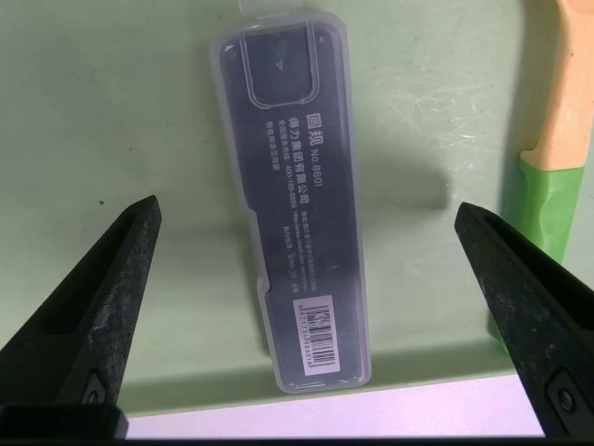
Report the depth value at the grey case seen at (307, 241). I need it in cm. roughly 12.2 centimetres
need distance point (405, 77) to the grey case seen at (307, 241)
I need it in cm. roughly 5.6 centimetres
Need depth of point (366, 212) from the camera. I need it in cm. roughly 13.6 centimetres
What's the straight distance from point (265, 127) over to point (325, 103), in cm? roughly 1.7 centimetres
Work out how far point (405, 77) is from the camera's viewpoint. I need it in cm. roughly 11.8 centimetres
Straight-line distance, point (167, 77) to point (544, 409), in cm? roughly 12.4 centimetres
